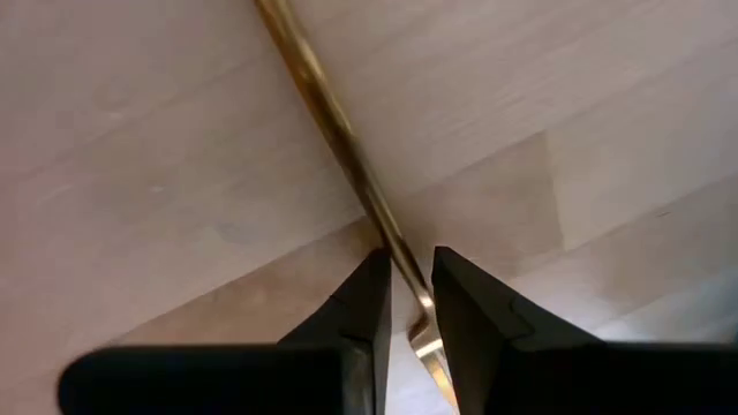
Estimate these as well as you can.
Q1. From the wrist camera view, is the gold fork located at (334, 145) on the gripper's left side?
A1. yep

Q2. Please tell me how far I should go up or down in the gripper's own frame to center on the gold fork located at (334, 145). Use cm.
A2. up by 3.7 centimetres

